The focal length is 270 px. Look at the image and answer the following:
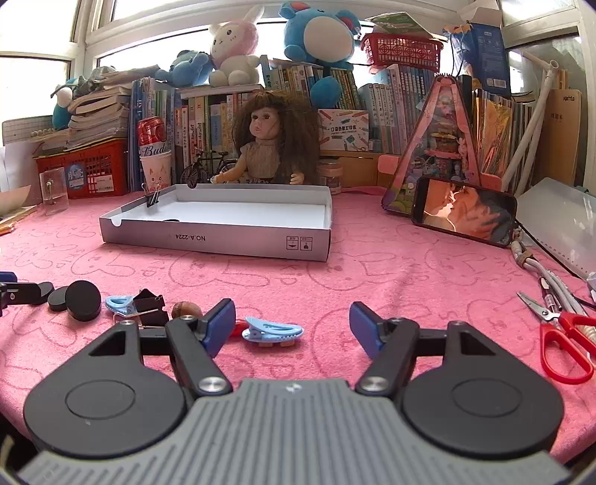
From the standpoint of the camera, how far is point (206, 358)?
0.220 feet

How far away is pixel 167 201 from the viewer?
484mm

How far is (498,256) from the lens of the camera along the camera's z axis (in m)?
0.301

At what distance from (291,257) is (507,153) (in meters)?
0.637

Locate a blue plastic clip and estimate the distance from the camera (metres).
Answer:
(273, 329), 0.172 metres

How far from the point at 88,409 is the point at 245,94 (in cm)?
68.0

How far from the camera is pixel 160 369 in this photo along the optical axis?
14.3 cm

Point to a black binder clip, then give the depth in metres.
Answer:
(151, 199), 0.429 metres

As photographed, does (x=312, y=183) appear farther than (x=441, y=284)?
Yes

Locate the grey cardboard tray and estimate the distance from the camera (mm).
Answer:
(223, 238), 292 mm

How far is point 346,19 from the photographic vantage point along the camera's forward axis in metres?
0.604

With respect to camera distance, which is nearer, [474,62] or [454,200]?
[454,200]

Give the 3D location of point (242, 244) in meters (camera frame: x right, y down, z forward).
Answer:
(-0.055, 0.007, 0.292)

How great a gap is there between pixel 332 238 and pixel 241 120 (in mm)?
347

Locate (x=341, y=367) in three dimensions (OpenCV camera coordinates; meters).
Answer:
(0.029, 0.079, 0.155)

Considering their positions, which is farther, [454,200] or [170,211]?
[170,211]

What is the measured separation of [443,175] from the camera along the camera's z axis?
16.08 inches

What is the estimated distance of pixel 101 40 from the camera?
2.140 ft

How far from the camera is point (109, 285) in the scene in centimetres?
22.5

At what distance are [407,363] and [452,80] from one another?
1.452ft
